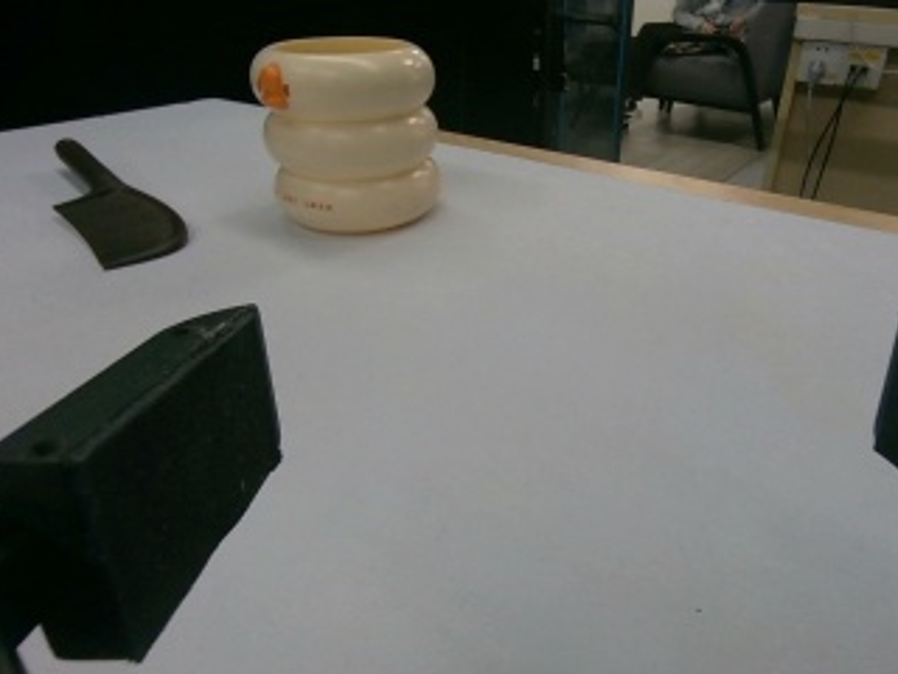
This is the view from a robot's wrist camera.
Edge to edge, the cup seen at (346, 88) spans 9.7 cm.
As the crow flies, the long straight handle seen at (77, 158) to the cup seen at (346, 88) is 25.5 cm.
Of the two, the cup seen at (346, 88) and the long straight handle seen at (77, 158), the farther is the long straight handle.
